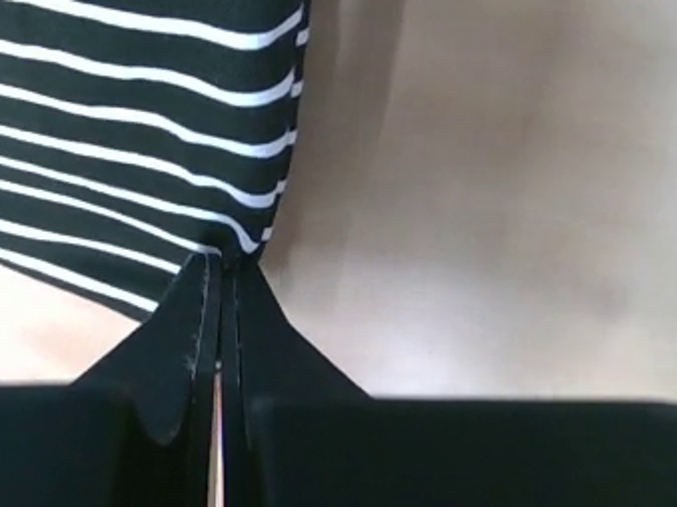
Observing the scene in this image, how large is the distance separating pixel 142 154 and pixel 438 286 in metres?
0.06

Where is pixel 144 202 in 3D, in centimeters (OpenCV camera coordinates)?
(-4.0, -1.0, 15.6)

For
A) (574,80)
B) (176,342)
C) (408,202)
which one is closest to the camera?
(176,342)

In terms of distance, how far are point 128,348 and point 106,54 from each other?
67 millimetres

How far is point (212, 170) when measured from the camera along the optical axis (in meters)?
0.14

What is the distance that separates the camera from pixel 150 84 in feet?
0.45

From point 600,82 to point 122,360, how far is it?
8.3 cm

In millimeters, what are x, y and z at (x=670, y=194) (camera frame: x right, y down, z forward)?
(52, -10, 130)

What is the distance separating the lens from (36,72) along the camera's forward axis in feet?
0.48

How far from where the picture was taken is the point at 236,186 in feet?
0.47

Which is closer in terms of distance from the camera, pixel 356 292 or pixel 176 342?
pixel 176 342

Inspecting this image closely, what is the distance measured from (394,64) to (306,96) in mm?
18

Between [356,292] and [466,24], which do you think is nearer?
[466,24]

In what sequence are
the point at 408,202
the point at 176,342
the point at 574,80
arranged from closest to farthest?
the point at 176,342 < the point at 574,80 < the point at 408,202

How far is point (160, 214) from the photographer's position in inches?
6.16

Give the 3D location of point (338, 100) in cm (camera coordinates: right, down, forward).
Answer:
(0.0, -2.7, 13.9)

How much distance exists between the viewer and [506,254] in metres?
0.14

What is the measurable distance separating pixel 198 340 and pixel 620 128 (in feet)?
0.24

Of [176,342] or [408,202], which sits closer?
[176,342]

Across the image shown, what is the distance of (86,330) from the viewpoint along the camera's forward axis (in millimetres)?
195

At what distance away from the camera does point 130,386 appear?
0.271ft

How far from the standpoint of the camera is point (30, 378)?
0.21 metres

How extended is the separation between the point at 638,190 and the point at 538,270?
0.074 ft
